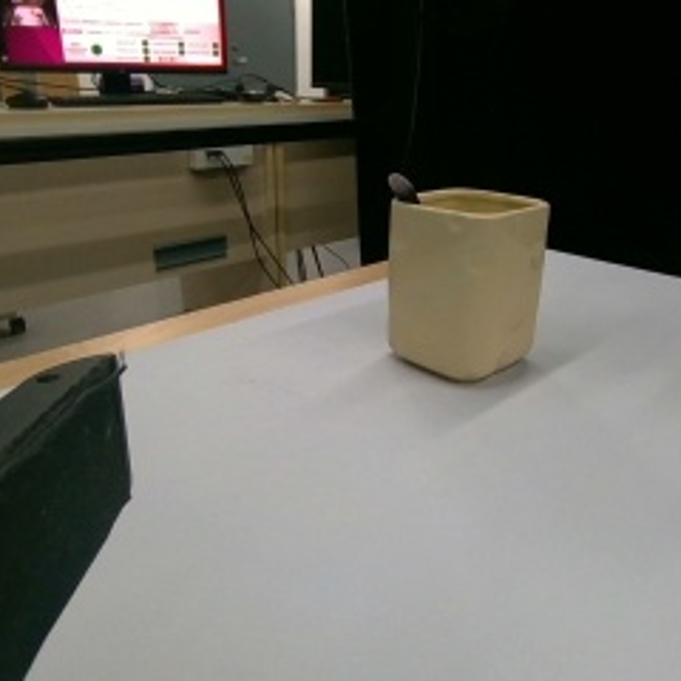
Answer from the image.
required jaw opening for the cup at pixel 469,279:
10 cm
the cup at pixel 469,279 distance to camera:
36 cm
